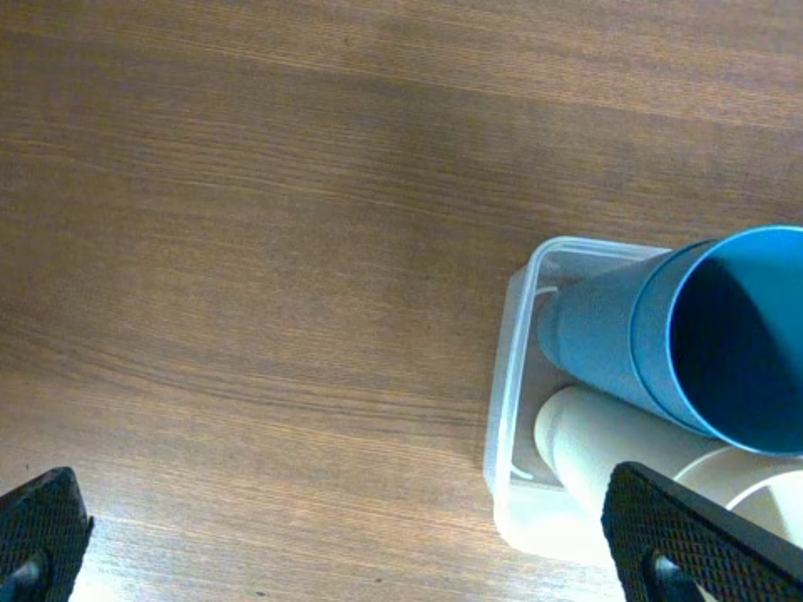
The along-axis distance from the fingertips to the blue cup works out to 7.3 inches.
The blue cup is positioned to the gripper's right.
